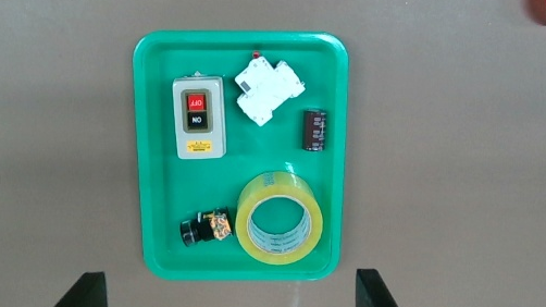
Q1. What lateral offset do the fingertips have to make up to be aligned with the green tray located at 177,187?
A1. Left by 102 mm.

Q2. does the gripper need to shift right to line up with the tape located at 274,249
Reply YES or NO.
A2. YES.

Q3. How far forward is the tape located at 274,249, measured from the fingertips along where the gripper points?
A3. About 373 mm.

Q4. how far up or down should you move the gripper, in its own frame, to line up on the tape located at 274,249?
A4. Down by 141 mm.

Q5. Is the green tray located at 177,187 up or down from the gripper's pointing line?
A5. Down.

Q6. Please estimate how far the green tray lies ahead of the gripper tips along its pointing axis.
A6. About 405 mm.

